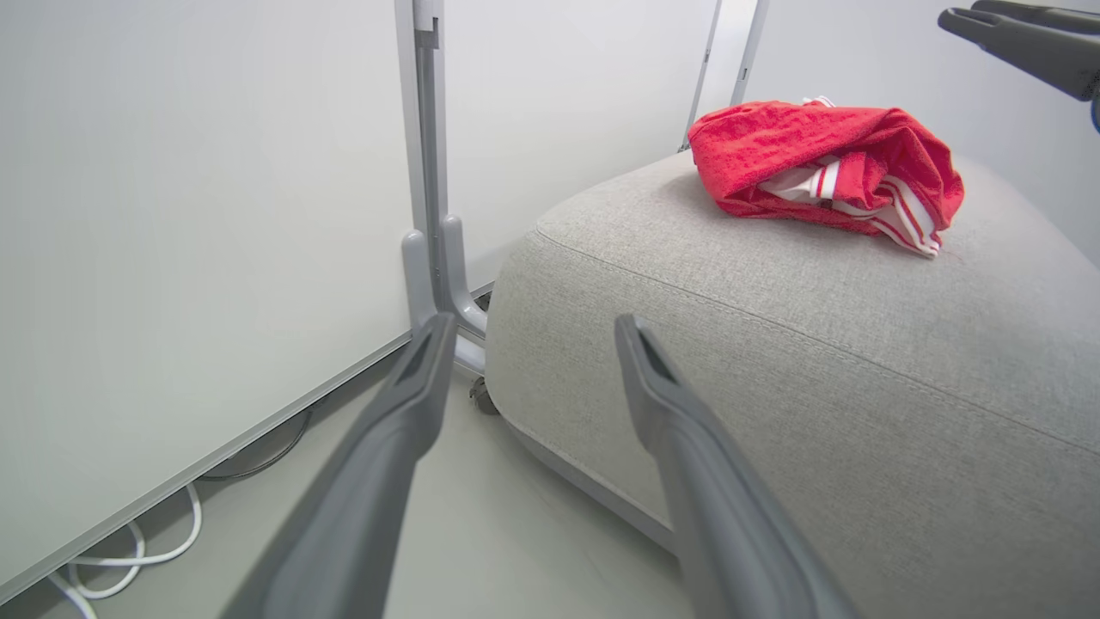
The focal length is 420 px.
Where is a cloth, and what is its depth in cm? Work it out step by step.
Pixel: (815, 162)
Edge pixels: (814, 222), (838, 107)
Size in the image = sqrt((838 - 814)^2 + (222 - 107)^2) = 117 px
Real size ≈ 9.2 cm
Distance from the camera = focal length * real size / size in the image = 420 * 9.2 / 117 = 33.0 cm
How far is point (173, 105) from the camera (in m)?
0.33
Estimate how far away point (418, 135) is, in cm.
54.4
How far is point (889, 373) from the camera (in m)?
0.25
